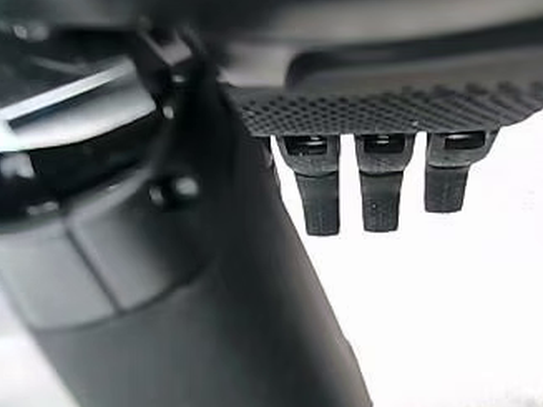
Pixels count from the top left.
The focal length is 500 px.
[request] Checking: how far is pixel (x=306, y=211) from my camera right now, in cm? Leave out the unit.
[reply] 18.5
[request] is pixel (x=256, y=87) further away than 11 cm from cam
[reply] no
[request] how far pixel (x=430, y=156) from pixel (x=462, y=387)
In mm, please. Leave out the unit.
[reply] 663
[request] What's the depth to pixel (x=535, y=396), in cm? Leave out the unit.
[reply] 63.3
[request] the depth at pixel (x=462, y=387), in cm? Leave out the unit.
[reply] 70.5
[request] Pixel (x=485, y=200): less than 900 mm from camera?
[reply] yes
